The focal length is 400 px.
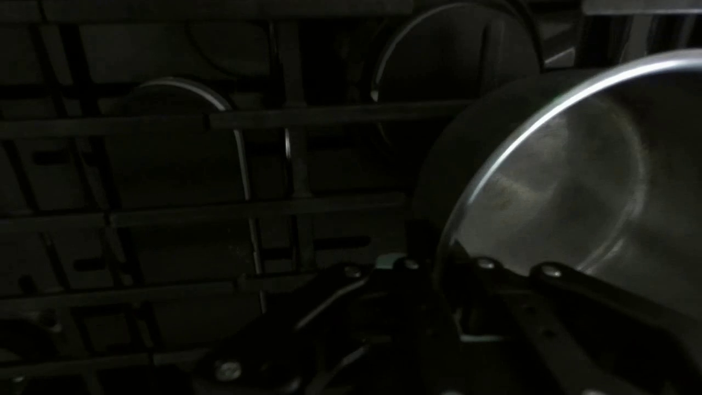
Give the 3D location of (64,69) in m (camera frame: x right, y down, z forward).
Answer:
(-0.157, -0.071, 0.219)

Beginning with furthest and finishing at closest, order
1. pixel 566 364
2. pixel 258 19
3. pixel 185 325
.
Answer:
pixel 185 325
pixel 258 19
pixel 566 364

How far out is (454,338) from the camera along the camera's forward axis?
8.7cm

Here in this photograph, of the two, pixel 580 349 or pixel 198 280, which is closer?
pixel 580 349

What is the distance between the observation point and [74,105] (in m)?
0.227

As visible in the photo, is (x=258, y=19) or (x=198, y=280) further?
(x=198, y=280)

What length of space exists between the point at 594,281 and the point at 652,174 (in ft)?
0.392

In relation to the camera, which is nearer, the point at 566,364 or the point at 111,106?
the point at 566,364

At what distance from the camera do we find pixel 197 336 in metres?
0.280

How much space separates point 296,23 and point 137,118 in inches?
3.53

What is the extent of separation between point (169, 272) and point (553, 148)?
23.9cm

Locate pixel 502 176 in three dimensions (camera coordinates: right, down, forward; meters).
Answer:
(0.078, -0.012, 0.211)

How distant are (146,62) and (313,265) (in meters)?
0.151

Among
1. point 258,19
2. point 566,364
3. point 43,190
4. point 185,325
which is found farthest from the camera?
point 185,325

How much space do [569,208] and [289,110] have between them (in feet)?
0.520

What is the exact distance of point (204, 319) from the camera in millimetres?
276

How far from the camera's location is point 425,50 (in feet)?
0.762

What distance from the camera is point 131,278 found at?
0.254 m

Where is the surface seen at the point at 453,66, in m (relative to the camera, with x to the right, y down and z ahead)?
(0.060, -0.078, 0.237)

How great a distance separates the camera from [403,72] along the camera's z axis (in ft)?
0.776

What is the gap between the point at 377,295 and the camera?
0.120 meters

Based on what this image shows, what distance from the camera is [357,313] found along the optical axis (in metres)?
0.119
